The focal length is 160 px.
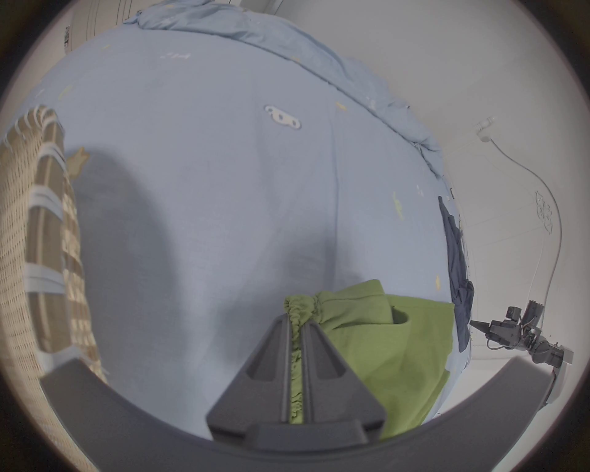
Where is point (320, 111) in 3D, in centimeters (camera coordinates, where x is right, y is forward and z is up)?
(4.2, 22.1, 20.6)

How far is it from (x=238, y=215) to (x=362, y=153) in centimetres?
23.8

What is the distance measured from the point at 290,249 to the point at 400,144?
0.534 meters

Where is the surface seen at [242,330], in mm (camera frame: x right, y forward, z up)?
(-37, 99, -67)

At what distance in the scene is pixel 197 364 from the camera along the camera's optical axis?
0.077 metres

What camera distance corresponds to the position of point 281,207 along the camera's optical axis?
139 millimetres

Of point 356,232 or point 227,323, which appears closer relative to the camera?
point 227,323

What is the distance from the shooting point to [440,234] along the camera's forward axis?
0.378 metres

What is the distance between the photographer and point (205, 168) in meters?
0.114

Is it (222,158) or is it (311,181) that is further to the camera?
(311,181)

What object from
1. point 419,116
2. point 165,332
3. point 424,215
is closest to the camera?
point 165,332

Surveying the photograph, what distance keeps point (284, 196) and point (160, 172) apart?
0.107m

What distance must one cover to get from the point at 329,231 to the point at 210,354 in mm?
145

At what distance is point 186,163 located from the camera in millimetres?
107

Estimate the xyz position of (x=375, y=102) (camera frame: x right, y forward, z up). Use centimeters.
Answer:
(23.3, 34.8, 39.0)

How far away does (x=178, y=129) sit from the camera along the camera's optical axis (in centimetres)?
10.9

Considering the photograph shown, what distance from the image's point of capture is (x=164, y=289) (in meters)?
0.082

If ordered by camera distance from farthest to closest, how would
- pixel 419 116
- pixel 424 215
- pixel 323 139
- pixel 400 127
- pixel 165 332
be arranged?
pixel 419 116
pixel 400 127
pixel 424 215
pixel 323 139
pixel 165 332

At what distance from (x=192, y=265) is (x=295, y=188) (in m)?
0.112

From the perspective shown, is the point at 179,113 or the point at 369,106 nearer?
the point at 179,113

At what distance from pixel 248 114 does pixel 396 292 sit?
0.294 m

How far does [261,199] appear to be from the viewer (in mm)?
132

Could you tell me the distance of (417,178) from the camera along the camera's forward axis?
0.382 m
